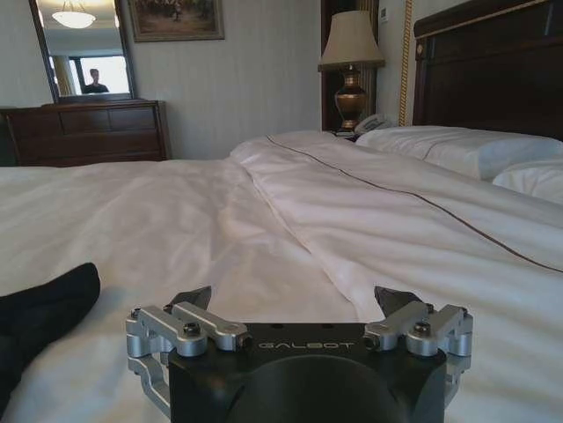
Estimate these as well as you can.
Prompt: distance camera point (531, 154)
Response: 1.082m

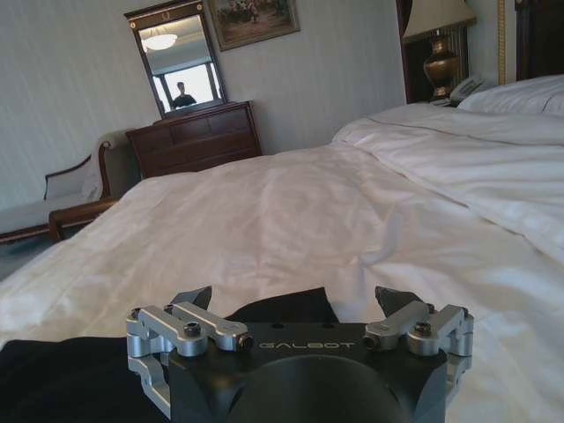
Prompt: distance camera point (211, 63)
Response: 3.365m

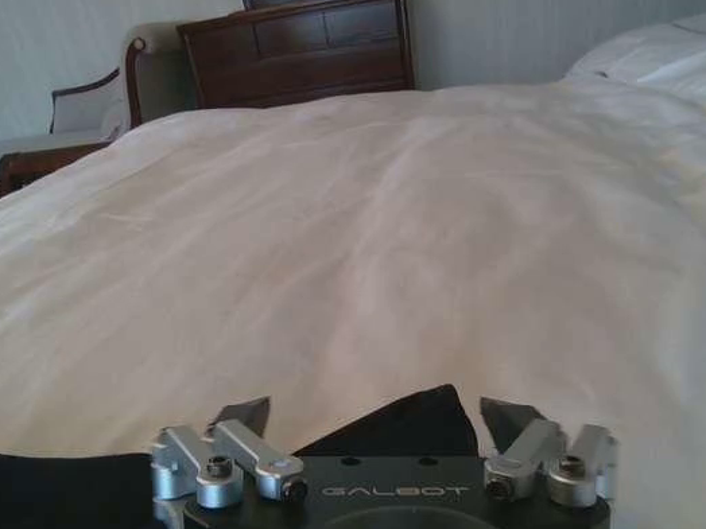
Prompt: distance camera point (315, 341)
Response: 0.332m

